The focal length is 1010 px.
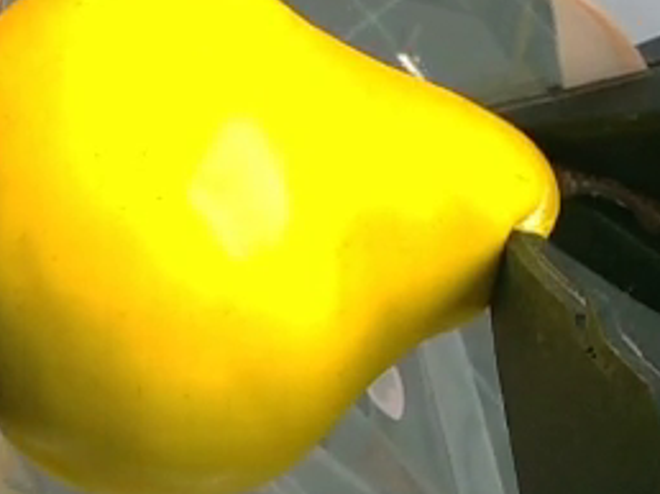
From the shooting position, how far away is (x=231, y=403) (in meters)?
0.120

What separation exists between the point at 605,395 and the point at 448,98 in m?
0.055

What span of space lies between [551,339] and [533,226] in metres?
0.028

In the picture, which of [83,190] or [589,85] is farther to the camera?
[589,85]

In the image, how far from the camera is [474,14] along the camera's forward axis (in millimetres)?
154

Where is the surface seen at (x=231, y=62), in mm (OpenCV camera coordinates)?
(-12, -23, 124)

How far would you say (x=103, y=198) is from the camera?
0.116m

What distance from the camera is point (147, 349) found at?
0.117 m

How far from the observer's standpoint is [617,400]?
10.0 centimetres

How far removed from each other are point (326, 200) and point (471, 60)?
4.9 cm

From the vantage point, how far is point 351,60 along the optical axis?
13.7cm

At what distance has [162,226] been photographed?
0.116 m

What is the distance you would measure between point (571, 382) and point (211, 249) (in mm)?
43

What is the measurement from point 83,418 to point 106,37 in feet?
0.151

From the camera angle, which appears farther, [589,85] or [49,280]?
[589,85]

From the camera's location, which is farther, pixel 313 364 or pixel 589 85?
pixel 589 85

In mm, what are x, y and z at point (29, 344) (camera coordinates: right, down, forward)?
(-36, 11, 119)

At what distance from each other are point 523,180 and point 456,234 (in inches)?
0.59

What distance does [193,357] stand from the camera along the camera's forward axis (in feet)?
0.386

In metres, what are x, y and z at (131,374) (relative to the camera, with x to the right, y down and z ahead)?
(-0.023, 0.015, 0.118)

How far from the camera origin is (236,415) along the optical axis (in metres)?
0.121
